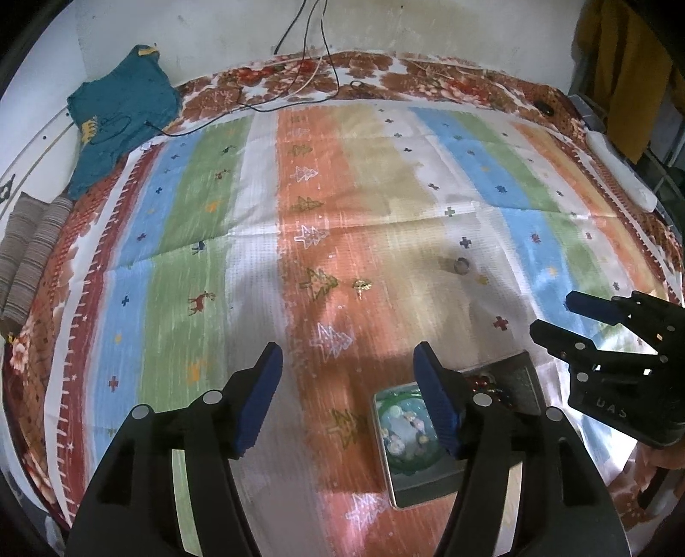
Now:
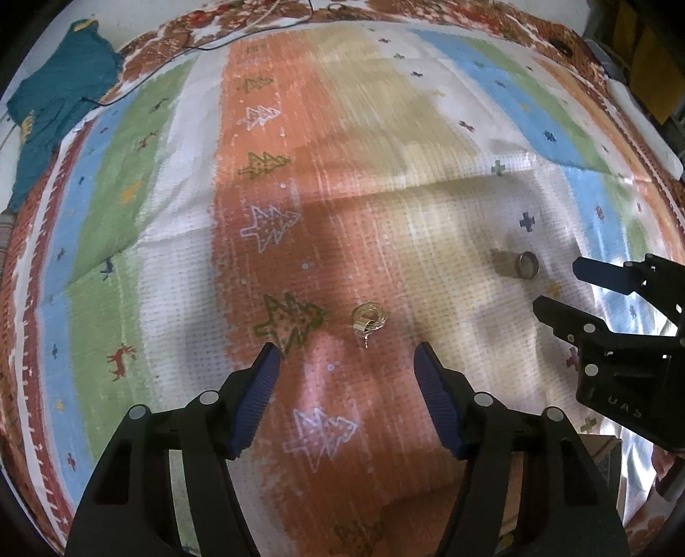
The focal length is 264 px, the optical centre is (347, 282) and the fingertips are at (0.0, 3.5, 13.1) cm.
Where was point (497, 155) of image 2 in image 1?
[449, 204]
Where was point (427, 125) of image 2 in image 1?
[406, 186]
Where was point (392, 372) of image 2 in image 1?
[374, 312]
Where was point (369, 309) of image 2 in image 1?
[363, 281]
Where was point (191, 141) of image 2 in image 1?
[258, 182]
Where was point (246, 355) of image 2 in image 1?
[292, 298]
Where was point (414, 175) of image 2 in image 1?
[394, 216]
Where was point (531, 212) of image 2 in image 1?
[468, 236]
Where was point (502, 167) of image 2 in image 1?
[452, 211]
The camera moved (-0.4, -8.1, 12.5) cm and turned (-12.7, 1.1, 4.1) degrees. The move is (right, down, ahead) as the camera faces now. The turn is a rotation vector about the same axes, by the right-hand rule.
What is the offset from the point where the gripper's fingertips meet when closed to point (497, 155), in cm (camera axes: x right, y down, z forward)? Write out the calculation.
Same point in image 1: (449, 204)
Lens distortion: too large to triangulate
Depth ≈ 18.9 cm
Right of the camera ≈ 13.5 cm
Down from the camera ≈ -11.5 cm
Offset = (right, down, depth) − fingertips = (13.5, -11.5, 18.9) − (0.0, 3.5, 13.1) = (13.5, -15.0, 5.8) cm
Would the fingertips close on that exact spot? no
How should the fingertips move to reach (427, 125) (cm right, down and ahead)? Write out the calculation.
Same point in image 1: (406, 186)
Lens distortion: too large to triangulate
Depth ≈ 20.0 cm
Right of the camera ≈ 7.2 cm
Down from the camera ≈ -14.2 cm
Offset = (right, down, depth) − fingertips = (7.2, -14.2, 20.0) − (0.0, 3.5, 13.1) = (7.2, -17.7, 6.9) cm
Would the fingertips close on that exact spot? no
